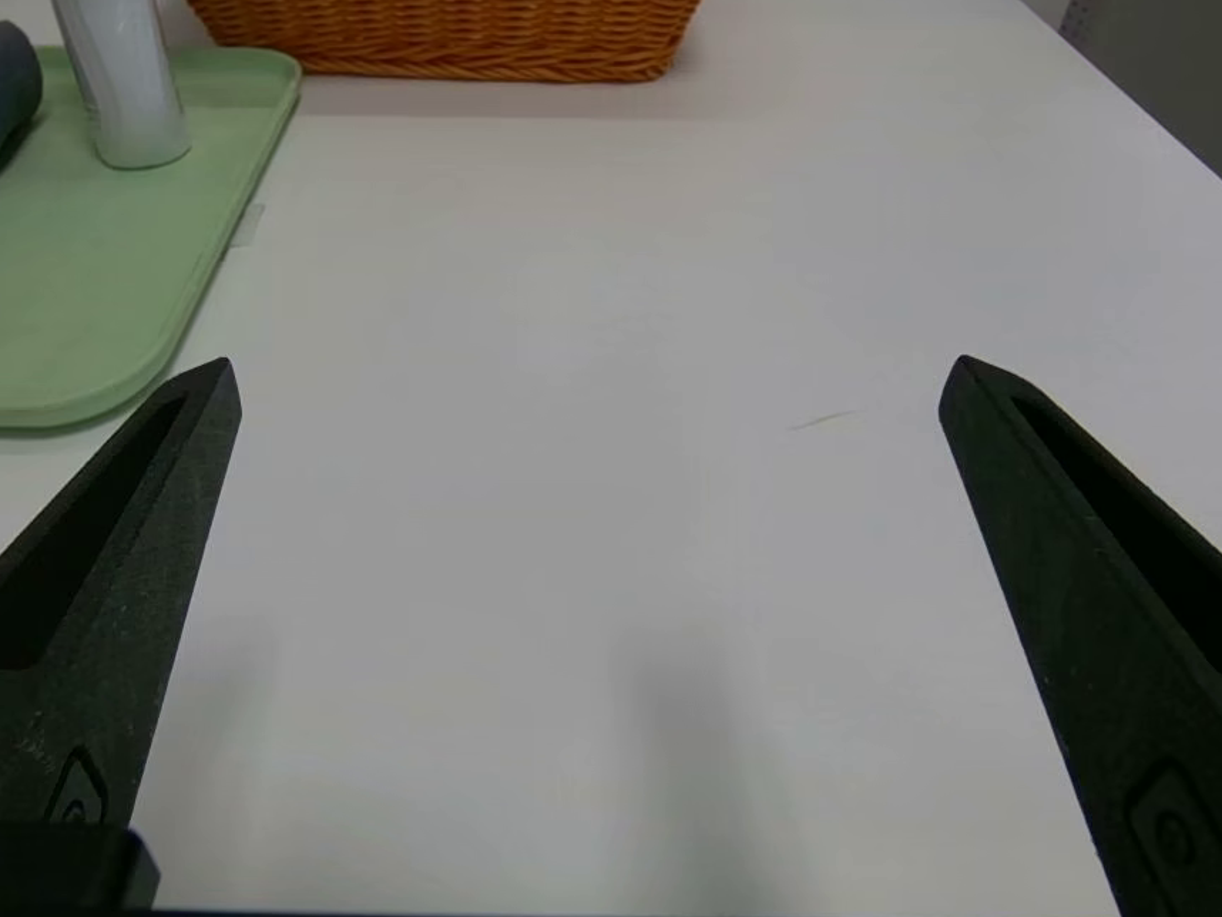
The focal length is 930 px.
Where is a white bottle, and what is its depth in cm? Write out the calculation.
Position in the image: (154, 131)
Opposite edges: (66, 45), (155, 16)
Size in the image = sqrt((155 - 66)^2 + (45 - 16)^2) = 94 px
Actual size: about 3.5 cm
Distance = focal length * actual size / size in the image = 930 * 3.5 / 94 = 34.6 cm
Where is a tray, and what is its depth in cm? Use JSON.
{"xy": [22, 326], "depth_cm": 30.4}
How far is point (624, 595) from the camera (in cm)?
22.8
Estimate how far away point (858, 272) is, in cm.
33.6
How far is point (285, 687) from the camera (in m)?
0.209
